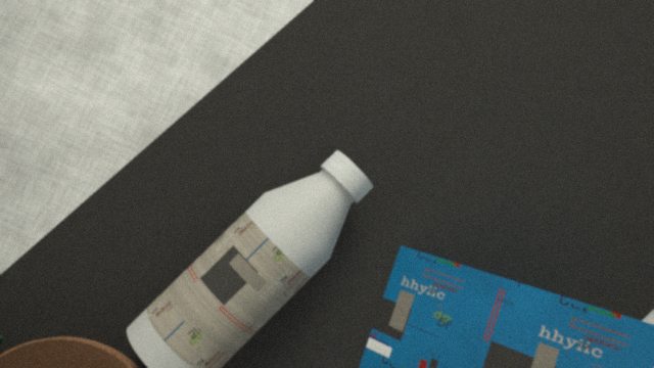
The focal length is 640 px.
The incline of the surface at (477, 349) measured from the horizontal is 44°.
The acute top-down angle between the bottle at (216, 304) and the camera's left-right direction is 45°.
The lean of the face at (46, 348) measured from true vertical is 24°.
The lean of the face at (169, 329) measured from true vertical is 74°.
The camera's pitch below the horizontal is 84°.
